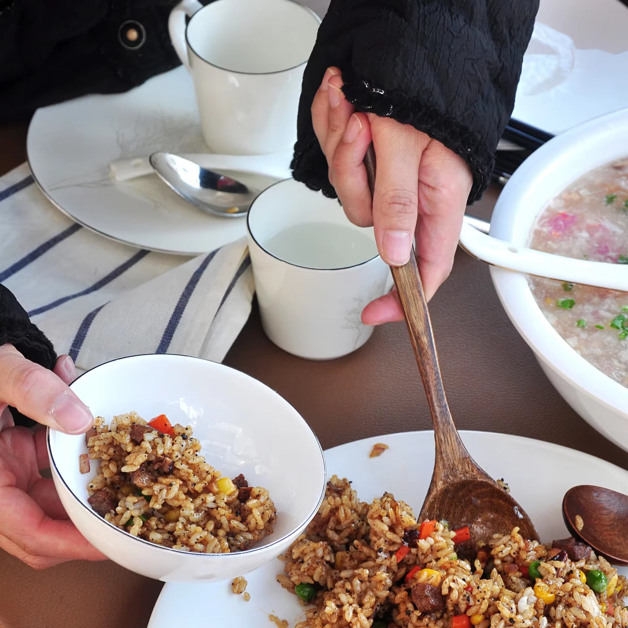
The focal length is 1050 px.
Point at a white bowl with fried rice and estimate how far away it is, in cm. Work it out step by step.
Location: (187, 468)
Edges: (49, 438), (321, 500)
Apparent size = sqrt((321 - 49)^2 + (500 - 438)^2) = 279 px
Actual size: about 11.8 cm
Depth = focal length * actual size / apparent size = 1050 * 11.8 / 279 = 44.4 cm
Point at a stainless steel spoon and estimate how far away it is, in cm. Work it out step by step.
Location: (203, 185)
Edges: (149, 160), (249, 206)
Apparent size = sqrt((249 - 149)^2 + (206 - 160)^2) = 110 px
Actual size: about 6.2 cm
Depth = focal length * actual size / apparent size = 1050 * 6.2 / 110 = 59.2 cm
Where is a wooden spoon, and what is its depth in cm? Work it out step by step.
Location: (452, 456)
Edges: (367, 152), (483, 541)
Apparent size = sqrt((483 - 367)^2 + (541 - 152)^2) = 406 px
Actual size: about 18.2 cm
Depth = focal length * actual size / apparent size = 1050 * 18.2 / 406 = 47.1 cm
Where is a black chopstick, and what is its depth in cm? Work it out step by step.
Location: (530, 130)
Edges: (508, 121), (550, 139)
Apparent size = sqrt((550 - 508)^2 + (139 - 121)^2) = 46 px
Actual size: about 2.8 cm
Depth = focal length * actual size / apparent size = 1050 * 2.8 / 46 = 63.9 cm
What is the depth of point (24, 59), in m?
0.637
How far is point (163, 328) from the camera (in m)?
0.538
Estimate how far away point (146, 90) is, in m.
0.673
